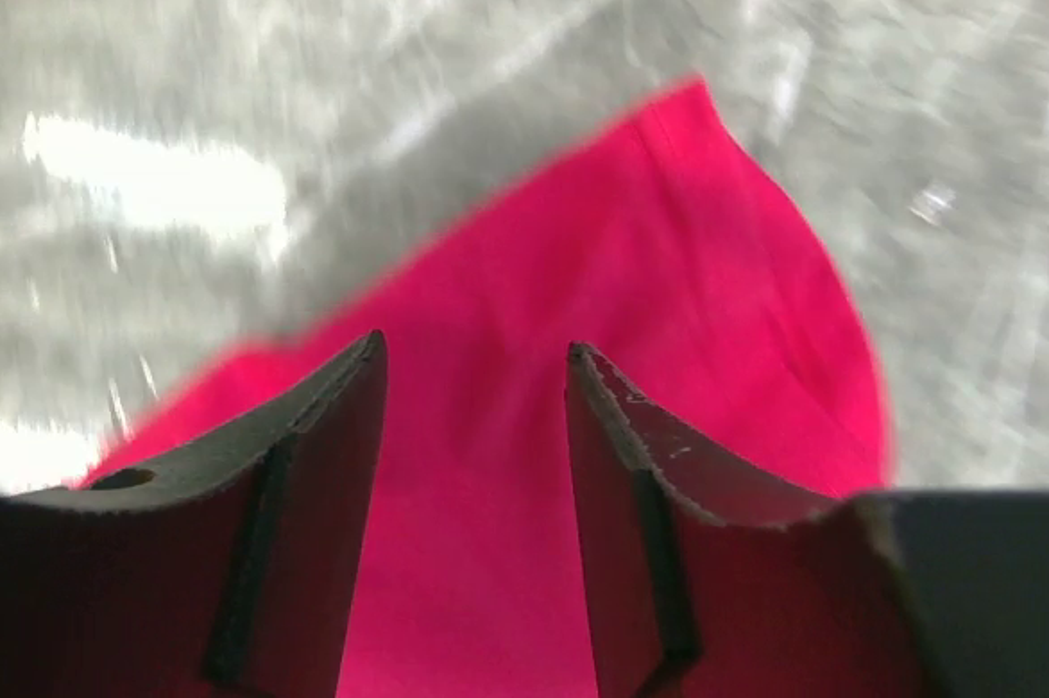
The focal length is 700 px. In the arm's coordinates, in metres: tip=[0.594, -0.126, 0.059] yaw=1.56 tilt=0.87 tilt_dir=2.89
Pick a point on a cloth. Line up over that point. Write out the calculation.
Cloth: at (654, 249)
Where the gripper would land: (445, 335)
Offset right in the image: about 0.056 m
Offset up in the image: about 0.022 m
Image right, in the arm's axes = (cos(yaw), sin(yaw)) = (cos(1.56), sin(1.56)) = (0.011, 1.000)
Image up, in the arm's axes = (-sin(yaw), cos(yaw)) = (-1.000, 0.011)
Move = offset right * image right + offset up * image up = 0.056 * (0.011, 1.000) + 0.022 * (-1.000, 0.011) = (-0.021, 0.056) m
Target = tip + move = (0.594, -0.126) + (-0.021, 0.056) = (0.573, -0.070) m
Length of the move = sqrt((-0.021)^2 + 0.056^2) = 0.060 m
Lined up to begin with (within 0.02 m)? 0.060 >= 0.02, so no
